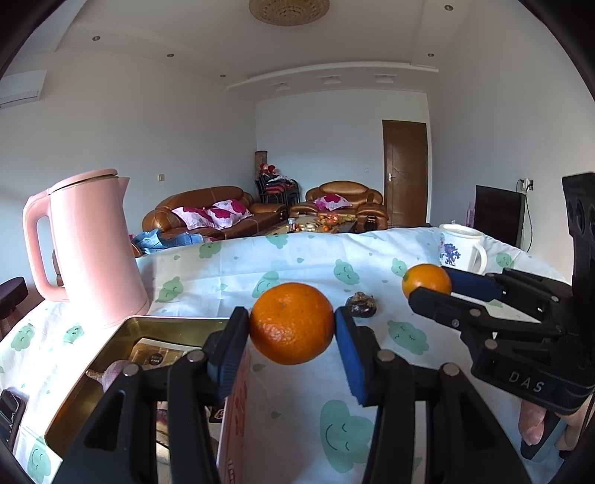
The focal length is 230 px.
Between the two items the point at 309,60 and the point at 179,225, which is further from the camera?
the point at 309,60

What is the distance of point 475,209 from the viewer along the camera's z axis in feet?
5.022

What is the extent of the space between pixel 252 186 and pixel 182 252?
4310 mm

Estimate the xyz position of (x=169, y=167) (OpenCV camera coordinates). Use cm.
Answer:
(-162.0, -116.0, 255.7)

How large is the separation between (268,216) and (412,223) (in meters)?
2.783

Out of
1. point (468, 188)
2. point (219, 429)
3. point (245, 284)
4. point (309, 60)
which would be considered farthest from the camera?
point (309, 60)

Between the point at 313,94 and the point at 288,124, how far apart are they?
84.1 centimetres

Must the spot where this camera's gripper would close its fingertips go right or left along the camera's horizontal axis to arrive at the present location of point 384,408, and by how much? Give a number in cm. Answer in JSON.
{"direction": "right", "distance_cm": 2.8}

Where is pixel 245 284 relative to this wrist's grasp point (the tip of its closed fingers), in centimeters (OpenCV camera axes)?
(-7.8, 1.6, 25.2)

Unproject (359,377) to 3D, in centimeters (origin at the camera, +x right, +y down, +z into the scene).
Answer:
(2.4, 4.4, 7.0)

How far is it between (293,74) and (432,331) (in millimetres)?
4196

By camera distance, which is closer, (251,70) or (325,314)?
(325,314)

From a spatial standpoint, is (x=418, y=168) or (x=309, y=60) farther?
(x=418, y=168)

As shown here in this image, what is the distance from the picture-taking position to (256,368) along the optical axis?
8.41 inches

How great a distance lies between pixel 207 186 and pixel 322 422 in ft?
11.869

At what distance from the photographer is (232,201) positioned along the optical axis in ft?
10.234

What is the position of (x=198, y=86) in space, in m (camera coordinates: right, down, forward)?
(-1.463, -2.665, 2.651)

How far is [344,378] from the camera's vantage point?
194 mm

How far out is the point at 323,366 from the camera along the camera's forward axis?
0.693 feet

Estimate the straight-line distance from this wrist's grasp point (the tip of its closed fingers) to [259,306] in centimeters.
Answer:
2.3

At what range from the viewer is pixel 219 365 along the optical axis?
73 mm

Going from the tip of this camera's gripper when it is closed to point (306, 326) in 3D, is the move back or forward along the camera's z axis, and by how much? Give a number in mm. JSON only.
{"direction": "back", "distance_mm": 26}

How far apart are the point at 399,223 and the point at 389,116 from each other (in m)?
2.108

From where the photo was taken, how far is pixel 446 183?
294.8cm

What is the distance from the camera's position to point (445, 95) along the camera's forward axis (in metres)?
2.275

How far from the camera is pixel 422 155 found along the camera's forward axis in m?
3.502

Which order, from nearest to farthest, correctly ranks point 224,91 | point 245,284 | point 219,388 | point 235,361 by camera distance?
point 219,388 < point 235,361 < point 245,284 < point 224,91
